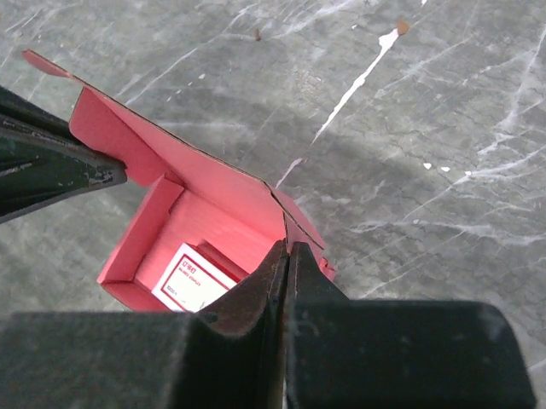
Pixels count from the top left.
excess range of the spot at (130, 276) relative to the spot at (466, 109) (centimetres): 3.6
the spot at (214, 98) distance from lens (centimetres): 27.3
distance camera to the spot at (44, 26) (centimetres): 33.4
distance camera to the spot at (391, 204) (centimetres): 22.3
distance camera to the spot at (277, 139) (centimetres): 25.3
